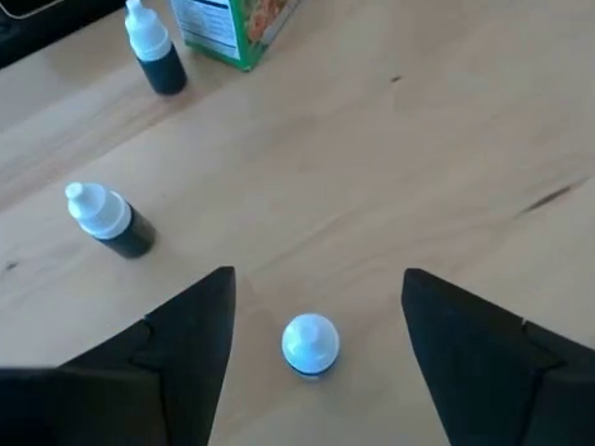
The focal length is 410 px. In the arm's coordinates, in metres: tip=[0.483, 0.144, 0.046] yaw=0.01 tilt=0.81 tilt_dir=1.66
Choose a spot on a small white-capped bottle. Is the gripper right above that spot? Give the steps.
Small white-capped bottle: at (310, 345)
Where the gripper would land: (323, 318)
Offset right in the picture: about -0.005 m
Offset up in the picture: about -0.009 m
Picture right, in the arm's axes = (cos(yaw), sin(yaw)) = (cos(0.01), sin(0.01)) = (1.000, 0.010)
Picture up, in the arm's axes = (-sin(yaw), cos(yaw)) = (-0.010, 1.000)
Move = offset right * picture right + offset up * picture up = -0.005 * (1.000, 0.010) + (-0.009) * (-0.010, 1.000) = (-0.005, -0.009) m
Target = tip + move = (0.483, 0.144) + (-0.005, -0.009) = (0.478, 0.135) m
Distance to move = sqrt((-0.005)^2 + (-0.009)^2) = 0.010 m
Lined up (within 0.02 m)? 0.010 < 0.02, so yes
